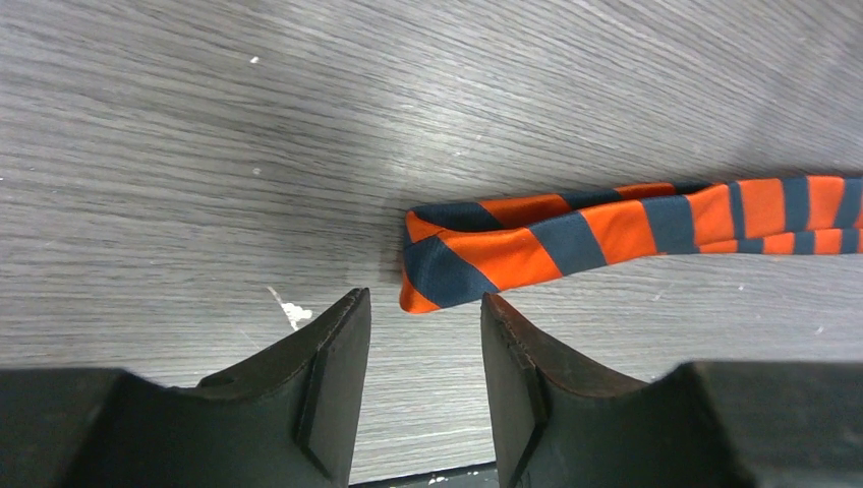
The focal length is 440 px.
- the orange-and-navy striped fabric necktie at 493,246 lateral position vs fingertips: 2.5cm to the right
